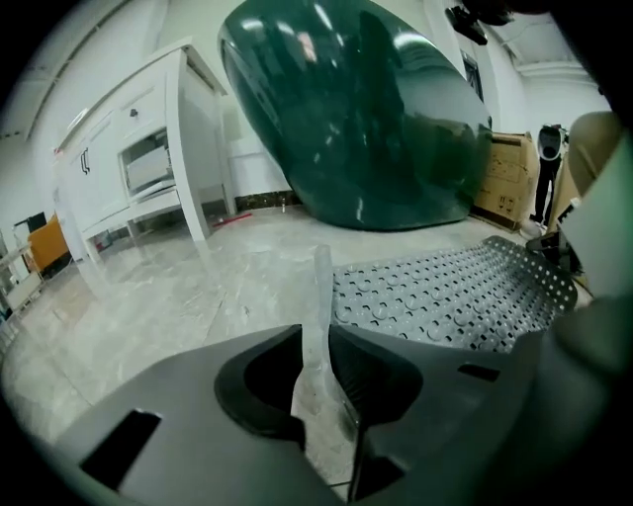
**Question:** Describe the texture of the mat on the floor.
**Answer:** Rows of small round bumps or holes

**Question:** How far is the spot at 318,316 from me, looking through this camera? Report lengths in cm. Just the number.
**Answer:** 19.7

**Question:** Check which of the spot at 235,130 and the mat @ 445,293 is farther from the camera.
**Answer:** spot at 235,130

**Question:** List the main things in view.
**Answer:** White cabinet, large glossy rounded object, mat, cardboard box, gripper

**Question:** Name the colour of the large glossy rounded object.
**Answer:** Dark green

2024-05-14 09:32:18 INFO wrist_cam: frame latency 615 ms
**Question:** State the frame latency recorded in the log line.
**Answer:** The recorded frame latency is 615 ms.

